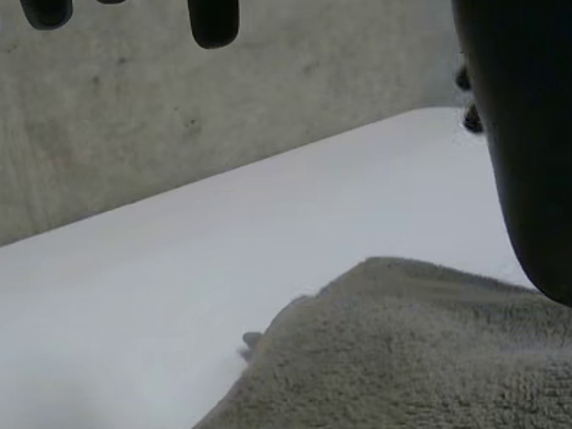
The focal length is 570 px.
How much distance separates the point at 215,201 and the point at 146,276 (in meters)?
0.187

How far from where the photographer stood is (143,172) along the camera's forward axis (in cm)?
68.1

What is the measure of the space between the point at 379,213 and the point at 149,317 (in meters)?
0.240

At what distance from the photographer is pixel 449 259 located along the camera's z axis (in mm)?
430

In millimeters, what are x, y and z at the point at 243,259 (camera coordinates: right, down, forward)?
(-37, 37, 476)

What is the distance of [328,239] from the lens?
49.3cm

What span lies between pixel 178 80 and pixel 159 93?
0.030 metres

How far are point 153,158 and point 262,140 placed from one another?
0.546 ft

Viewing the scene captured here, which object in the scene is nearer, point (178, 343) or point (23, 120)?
point (178, 343)

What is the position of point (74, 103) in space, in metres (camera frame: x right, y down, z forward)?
(-0.237, -0.125, 0.611)

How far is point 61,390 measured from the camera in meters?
0.327

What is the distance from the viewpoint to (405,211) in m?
0.533

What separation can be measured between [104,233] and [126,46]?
0.220 m

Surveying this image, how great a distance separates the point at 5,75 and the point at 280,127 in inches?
14.77

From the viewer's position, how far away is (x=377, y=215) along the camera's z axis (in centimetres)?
53.0

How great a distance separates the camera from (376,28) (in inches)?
34.70

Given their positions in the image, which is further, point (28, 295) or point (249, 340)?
point (28, 295)

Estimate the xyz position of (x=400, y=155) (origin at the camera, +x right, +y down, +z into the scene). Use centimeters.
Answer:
(13.8, -7.3, 71.1)

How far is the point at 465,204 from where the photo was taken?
52.7cm

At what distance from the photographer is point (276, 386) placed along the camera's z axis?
0.764 ft

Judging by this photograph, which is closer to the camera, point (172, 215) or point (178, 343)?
point (178, 343)

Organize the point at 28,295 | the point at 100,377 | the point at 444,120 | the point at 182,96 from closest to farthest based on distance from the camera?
1. the point at 100,377
2. the point at 28,295
3. the point at 182,96
4. the point at 444,120

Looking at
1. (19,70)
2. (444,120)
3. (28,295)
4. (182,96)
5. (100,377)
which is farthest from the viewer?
(444,120)
